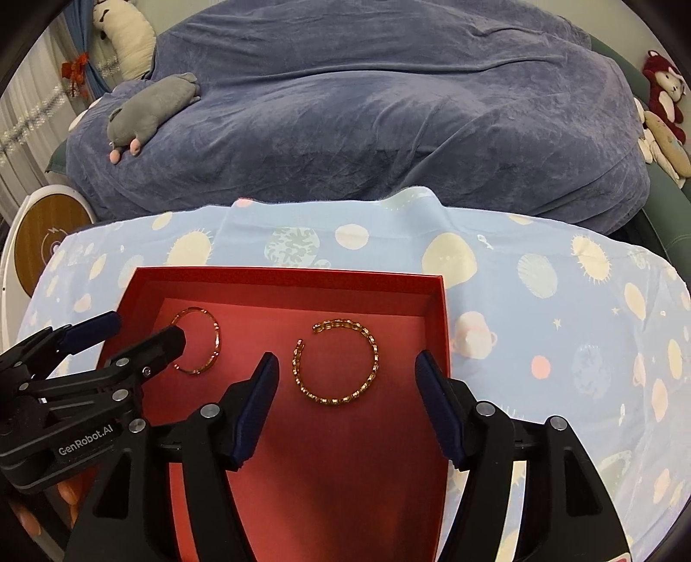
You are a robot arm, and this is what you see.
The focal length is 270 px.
distance camera the surface at (387, 496)
(Unit: cm) Round it. Tell me briefly. -> 12 centimetres.
If you measured from the camera, would the surface at (365, 170) or the surface at (165, 285) be closer? Tell me briefly. -> Closer: the surface at (165, 285)
Find the distance between the surface at (311, 78) and the camera. (Unit: cm) Round it. Tell me briefly. -> About 64 centimetres.
What's the z-distance of the surface at (234, 225) from the camera (cm)? Round it. Tell me briefly. -> I'd say 25 centimetres.
distance from camera to the surface at (146, 394) (cm)? Round it. Tell me briefly. -> Maybe 17 centimetres.
What's the straight distance from the surface at (165, 285) over to the surface at (311, 78) (cm)? Round it. Tell me briefly. -> Roughly 80 centimetres.
I'd like to know the distance between the surface at (270, 367) and the surface at (234, 225). (Unit: cm) Round it. Tell me briefly. -> Estimated: 20 centimetres.
